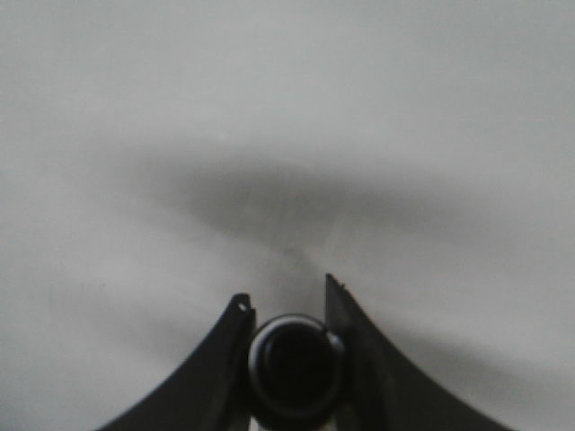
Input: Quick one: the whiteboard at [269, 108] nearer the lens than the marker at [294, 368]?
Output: no
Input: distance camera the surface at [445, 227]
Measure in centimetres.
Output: 15.4 cm
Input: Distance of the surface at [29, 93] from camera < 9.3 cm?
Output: no
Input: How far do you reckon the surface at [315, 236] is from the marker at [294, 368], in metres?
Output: 0.085 m
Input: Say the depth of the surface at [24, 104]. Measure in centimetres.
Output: 17.9 cm
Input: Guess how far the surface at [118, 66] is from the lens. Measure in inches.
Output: 6.9 in
